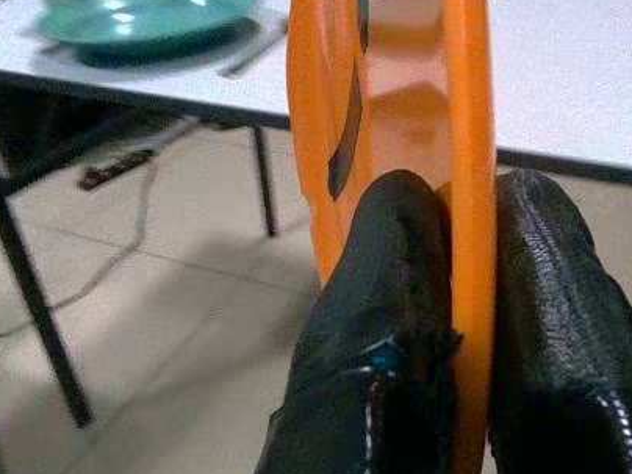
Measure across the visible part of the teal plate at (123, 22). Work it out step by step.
Real span ≈ 20.9 cm
Opposite edges: (40, 31), (253, 10)
Span in pixels = sqrt((253 - 40)^2 + (31 - 10)^2) = 214 px
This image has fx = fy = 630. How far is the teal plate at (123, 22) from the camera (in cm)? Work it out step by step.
Distance from the camera = focal length * real span / span in pixels = 630 * 20.9 / 214 = 61.5 cm
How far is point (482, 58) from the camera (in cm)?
6.7
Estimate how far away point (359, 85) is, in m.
0.145
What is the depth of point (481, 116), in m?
0.067
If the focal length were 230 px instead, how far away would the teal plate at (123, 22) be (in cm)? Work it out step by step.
Distance from the camera = focal length * real span / span in pixels = 230 * 20.9 / 214 = 22.5 cm
